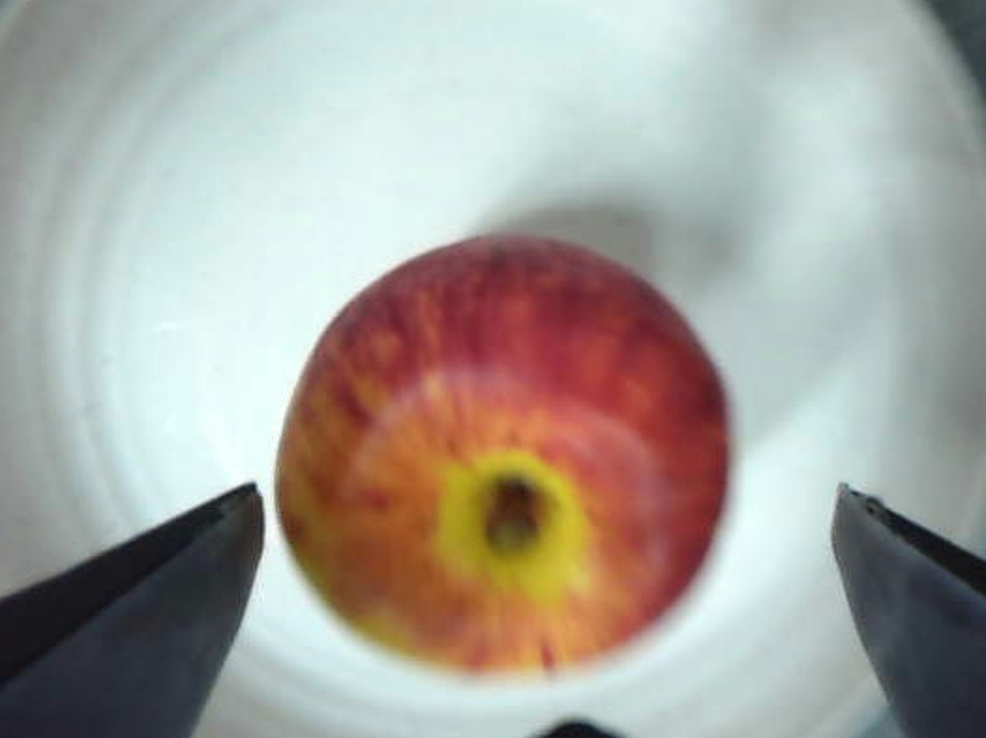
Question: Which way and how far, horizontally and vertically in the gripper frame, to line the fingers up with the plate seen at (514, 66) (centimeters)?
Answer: To line the gripper up with the plate seen at (514, 66) in its own frame, it should move 1.0 centimeters left and 6.3 centimeters up.

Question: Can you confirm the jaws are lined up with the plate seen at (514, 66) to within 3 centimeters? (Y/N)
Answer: N

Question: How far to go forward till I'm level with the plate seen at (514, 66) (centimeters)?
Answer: For the fingertips to be even with the plate seen at (514, 66), the arm must advance 6.3 centimeters.

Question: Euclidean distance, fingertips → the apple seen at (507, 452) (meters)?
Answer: The separation between the fingertips and the apple seen at (507, 452) measures 0.024 meters.

